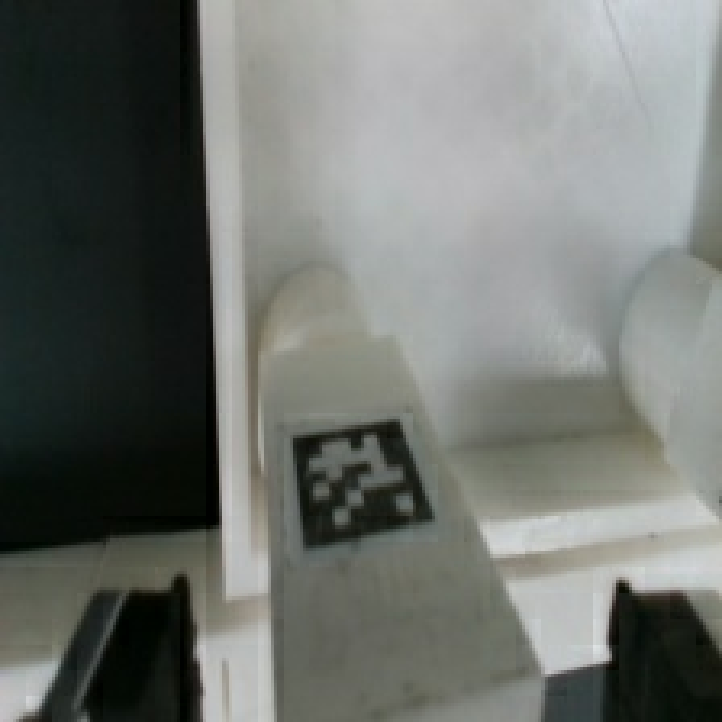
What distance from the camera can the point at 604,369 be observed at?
16.6cm

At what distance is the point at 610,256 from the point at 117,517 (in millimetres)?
154

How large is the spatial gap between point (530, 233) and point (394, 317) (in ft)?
0.14

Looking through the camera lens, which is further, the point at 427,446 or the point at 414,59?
the point at 414,59

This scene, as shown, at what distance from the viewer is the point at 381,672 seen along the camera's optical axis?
0.198ft

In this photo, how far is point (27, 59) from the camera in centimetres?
12.1

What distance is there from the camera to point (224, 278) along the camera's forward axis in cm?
11.2

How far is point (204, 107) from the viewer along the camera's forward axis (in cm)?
10.4

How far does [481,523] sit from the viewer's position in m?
0.14

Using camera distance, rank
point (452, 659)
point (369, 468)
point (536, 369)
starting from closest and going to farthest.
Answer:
point (452, 659) < point (369, 468) < point (536, 369)

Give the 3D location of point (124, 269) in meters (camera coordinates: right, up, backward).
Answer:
(-0.064, 0.013, -0.134)

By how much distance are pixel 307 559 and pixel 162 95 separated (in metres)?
0.09

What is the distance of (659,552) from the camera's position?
151 mm

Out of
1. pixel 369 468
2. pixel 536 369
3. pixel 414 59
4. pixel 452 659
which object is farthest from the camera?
pixel 536 369

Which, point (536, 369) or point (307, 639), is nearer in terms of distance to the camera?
point (307, 639)

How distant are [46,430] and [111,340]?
2.3 centimetres

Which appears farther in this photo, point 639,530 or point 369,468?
point 639,530

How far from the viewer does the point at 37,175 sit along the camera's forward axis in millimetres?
126

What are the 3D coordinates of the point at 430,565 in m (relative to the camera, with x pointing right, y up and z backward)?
(0.009, -0.017, -0.071)

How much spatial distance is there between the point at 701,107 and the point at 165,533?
0.17 metres

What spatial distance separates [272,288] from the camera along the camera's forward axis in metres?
0.14

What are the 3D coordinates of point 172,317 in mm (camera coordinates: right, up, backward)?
(-53, 6, -139)

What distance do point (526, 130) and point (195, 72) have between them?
0.09 meters
